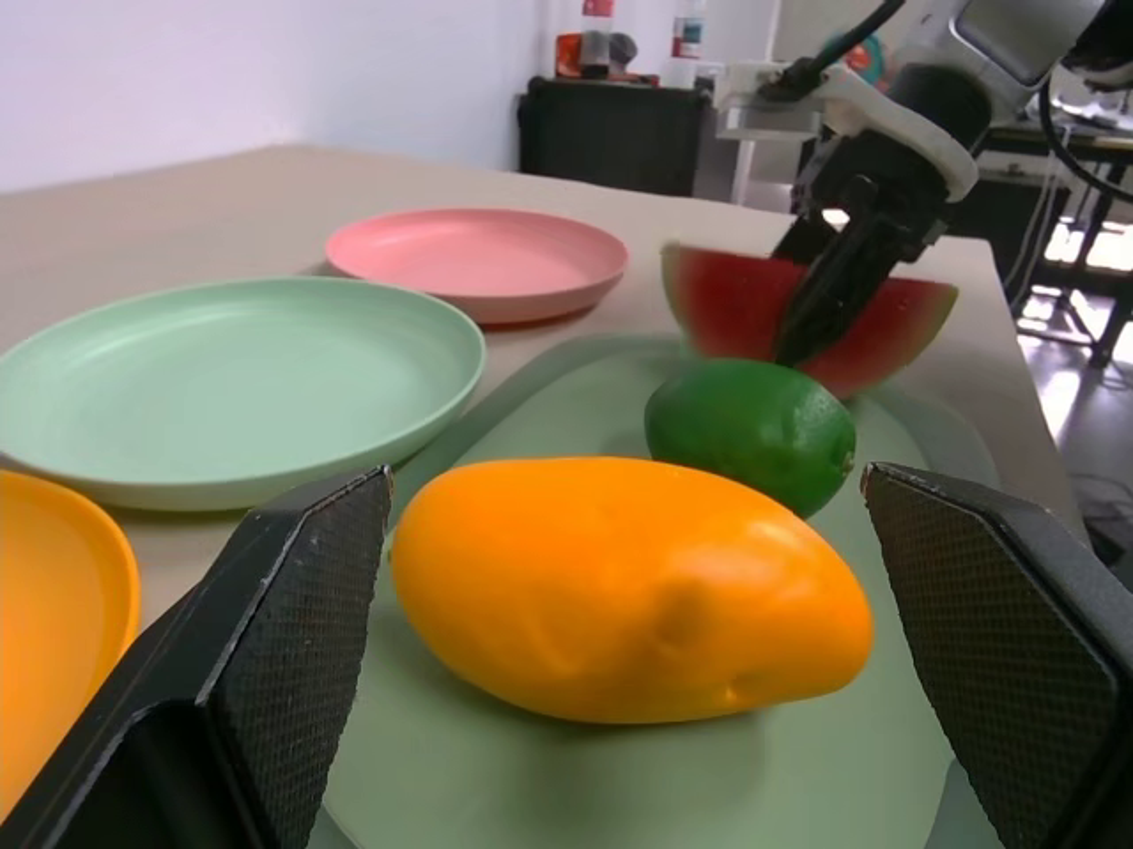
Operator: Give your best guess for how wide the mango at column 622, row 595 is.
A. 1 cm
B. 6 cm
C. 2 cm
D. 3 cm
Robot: B
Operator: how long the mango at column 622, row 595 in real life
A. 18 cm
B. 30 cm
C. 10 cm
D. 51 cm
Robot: C
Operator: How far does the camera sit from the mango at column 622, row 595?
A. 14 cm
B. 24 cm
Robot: A
